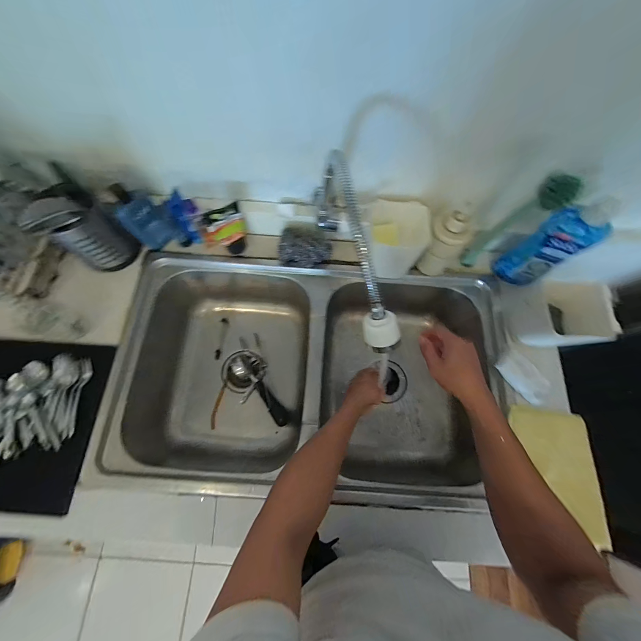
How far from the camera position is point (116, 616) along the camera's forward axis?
1167 mm

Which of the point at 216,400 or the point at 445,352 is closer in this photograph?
the point at 445,352

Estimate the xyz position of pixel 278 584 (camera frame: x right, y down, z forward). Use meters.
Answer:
(-0.042, 0.264, 0.273)

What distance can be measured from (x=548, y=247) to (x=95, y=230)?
848 mm

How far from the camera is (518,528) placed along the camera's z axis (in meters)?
0.352

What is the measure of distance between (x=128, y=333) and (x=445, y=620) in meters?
0.658

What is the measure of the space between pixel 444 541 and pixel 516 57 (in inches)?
37.73

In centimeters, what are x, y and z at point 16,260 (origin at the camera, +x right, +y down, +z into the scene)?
(-59.3, -11.8, 53.3)

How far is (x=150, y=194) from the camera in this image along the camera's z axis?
54.2 cm

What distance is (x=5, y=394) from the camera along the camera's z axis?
51.0cm

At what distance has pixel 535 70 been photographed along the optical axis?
1.651 feet

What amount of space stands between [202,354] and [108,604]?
52.92 inches

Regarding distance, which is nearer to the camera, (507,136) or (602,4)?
(602,4)

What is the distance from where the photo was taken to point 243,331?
758mm

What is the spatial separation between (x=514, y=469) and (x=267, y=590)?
0.323 m

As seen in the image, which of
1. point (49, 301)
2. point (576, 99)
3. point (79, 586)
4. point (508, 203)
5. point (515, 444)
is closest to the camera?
point (515, 444)

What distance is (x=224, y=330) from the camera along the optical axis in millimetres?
746

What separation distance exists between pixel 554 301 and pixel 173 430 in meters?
0.867

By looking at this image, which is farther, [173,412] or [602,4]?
[173,412]

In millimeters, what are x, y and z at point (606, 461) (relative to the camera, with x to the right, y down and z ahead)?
(680, 336, 648)

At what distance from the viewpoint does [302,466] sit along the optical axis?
364 mm

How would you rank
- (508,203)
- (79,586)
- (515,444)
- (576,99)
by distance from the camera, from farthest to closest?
(79,586) > (508,203) > (576,99) > (515,444)

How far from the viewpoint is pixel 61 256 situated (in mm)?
609
